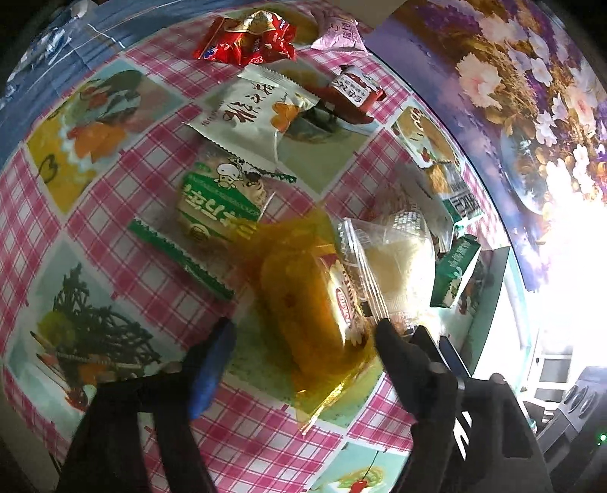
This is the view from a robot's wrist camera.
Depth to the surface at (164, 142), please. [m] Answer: 0.117
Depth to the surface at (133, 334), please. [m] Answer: 0.100
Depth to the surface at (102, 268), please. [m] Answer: 0.096
